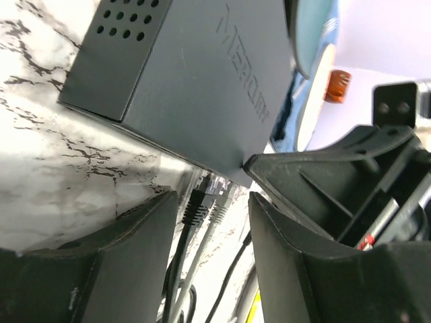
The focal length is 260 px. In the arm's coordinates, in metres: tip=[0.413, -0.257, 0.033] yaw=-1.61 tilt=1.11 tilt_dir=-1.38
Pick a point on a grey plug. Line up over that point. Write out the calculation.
Grey plug: at (218, 211)
Going straight down, the gripper lands at: (178, 187)
Offset right in the image ≈ 0.026 m
Offset up in the image ≈ -0.039 m
Image right, in the arm's axes = (cos(yaw), sin(yaw)) = (cos(-1.61), sin(-1.61)) = (-0.039, -0.999)
Image up, in the arm's axes = (-sin(yaw), cos(yaw)) = (0.999, -0.039)
Move = offset right × image right + offset up × image up = 0.026 × (-0.039, -0.999) + (-0.039) × (0.999, -0.039) = (-0.040, -0.024) m
New position = tip + move = (0.413, -0.257) + (-0.040, -0.024) = (0.373, -0.281) m
Length of the move = √((-0.040)² + (-0.024)²) = 0.047 m
Lined up already (within 0.02 m)? 0.047 ≥ 0.02, so no
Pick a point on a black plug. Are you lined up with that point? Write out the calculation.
Black plug: at (195, 205)
Going straight down, the gripper lands at: (178, 187)
Offset right in the image ≈ -0.002 m
Offset up in the image ≈ -0.007 m
Image right, in the arm's axes = (cos(yaw), sin(yaw)) = (cos(-1.61), sin(-1.61)) = (-0.039, -0.999)
Image up, in the arm's axes = (-sin(yaw), cos(yaw)) = (0.999, -0.039)
Move = offset right × image right + offset up × image up = -0.002 × (-0.039, -0.999) + (-0.007) × (0.999, -0.039) = (-0.007, 0.002) m
New position = tip + move = (0.413, -0.257) + (-0.007, 0.002) = (0.406, -0.255) m
Length of the move = √((-0.007)² + 0.002²) = 0.007 m
Lined up (within 0.02 m)? 0.007 < 0.02, so yes
